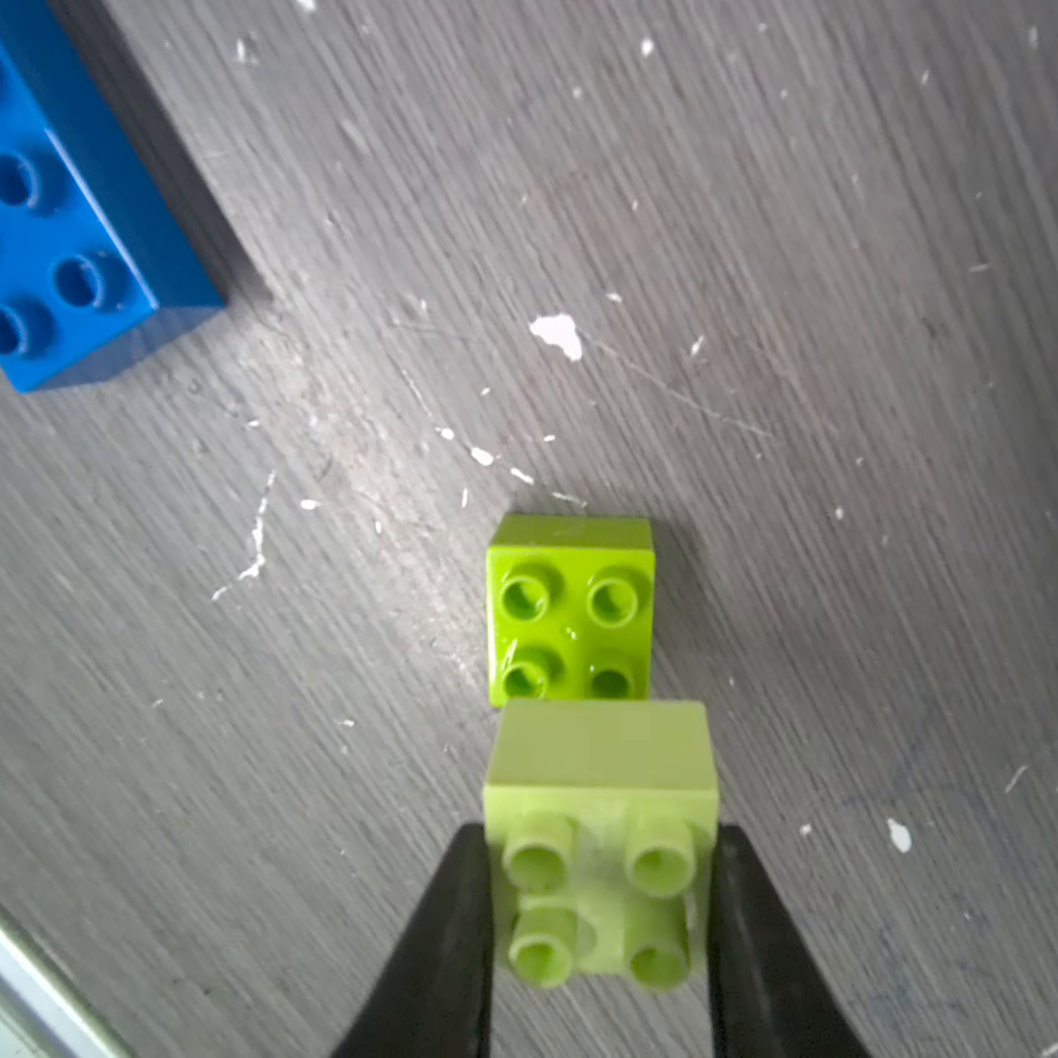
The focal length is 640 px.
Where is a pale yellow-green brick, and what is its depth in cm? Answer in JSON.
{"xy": [601, 778], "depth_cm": 8.5}
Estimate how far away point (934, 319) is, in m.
0.125
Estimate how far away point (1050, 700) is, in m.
0.145
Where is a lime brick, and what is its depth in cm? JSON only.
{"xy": [570, 608], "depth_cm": 12.0}
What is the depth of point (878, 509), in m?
0.135
